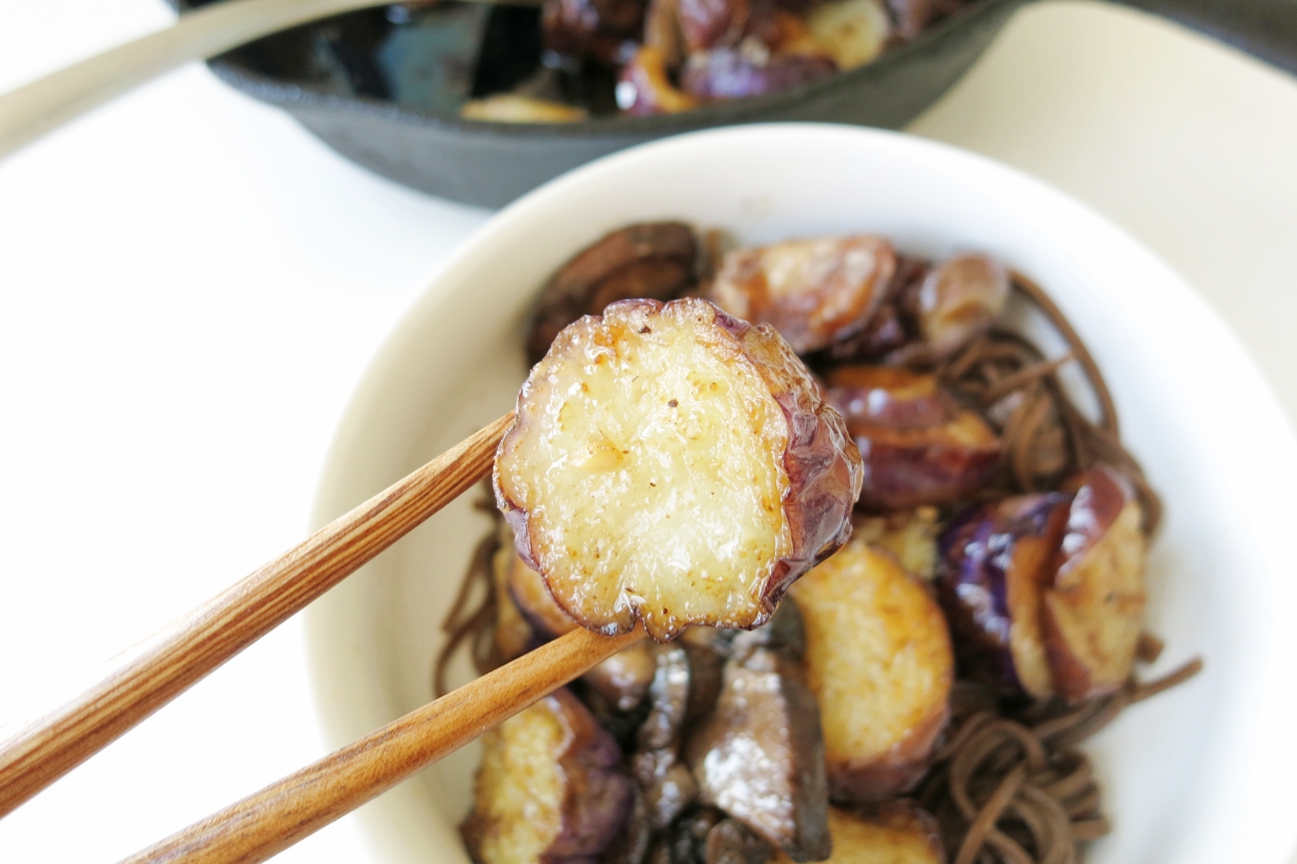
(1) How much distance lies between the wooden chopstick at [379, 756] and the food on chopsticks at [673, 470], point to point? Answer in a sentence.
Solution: The 3D distance between the wooden chopstick at [379, 756] and the food on chopsticks at [673, 470] comes to 52 mm.
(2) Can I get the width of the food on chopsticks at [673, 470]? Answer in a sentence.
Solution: In reality, the food on chopsticks at [673, 470] is 39 mm wide.
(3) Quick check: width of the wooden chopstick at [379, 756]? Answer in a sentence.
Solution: The true width of the wooden chopstick at [379, 756] is 7 mm.
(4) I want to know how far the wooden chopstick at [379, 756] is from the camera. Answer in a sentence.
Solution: Seen from the camera, the wooden chopstick at [379, 756] lies at a depth of 126 mm.
